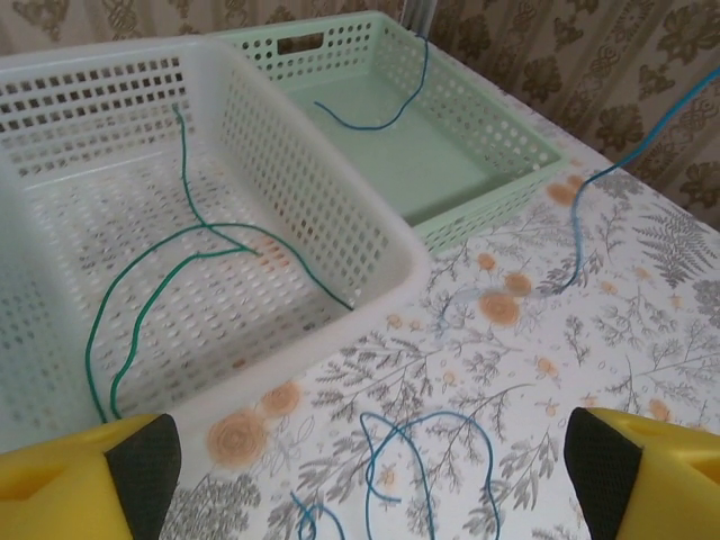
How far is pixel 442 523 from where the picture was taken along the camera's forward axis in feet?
0.98

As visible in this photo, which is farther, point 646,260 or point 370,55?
point 370,55

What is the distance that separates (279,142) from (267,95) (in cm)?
4.3

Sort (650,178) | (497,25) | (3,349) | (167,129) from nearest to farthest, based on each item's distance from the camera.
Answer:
(3,349) < (167,129) < (650,178) < (497,25)

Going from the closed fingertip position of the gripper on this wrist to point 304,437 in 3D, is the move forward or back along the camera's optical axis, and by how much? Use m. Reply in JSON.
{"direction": "forward", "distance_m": 0.223}

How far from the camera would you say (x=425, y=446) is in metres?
0.33

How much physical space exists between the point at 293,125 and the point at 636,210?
44.8 centimetres

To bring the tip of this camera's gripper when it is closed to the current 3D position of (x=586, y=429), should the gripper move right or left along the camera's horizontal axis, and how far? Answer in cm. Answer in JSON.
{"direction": "right", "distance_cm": 4.2}

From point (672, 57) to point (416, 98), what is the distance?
326 millimetres

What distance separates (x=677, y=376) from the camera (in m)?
0.41

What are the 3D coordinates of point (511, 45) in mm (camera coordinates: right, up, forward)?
(236, 360, 695)

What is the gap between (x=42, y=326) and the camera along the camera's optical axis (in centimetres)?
31.4

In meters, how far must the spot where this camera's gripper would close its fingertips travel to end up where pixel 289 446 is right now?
0.24

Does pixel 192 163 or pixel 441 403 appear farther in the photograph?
pixel 192 163

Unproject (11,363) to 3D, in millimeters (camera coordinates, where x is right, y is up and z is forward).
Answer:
(-212, -56, 261)

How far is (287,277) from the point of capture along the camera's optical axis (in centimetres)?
39.2

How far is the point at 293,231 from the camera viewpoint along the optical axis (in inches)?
16.07

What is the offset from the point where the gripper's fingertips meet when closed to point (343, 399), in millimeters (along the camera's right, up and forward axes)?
(-17, -66, 245)

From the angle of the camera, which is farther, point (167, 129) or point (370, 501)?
point (167, 129)

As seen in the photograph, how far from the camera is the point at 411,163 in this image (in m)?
0.53

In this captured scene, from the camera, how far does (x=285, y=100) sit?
382 mm

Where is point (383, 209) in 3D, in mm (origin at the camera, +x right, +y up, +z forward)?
(14, 45, 321)

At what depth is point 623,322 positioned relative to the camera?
1.436ft

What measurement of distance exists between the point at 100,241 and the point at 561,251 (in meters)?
0.46

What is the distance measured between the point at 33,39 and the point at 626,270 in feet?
2.17

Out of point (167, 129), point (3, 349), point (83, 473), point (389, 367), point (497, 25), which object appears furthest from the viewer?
point (497, 25)

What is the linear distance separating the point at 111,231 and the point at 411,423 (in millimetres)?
308
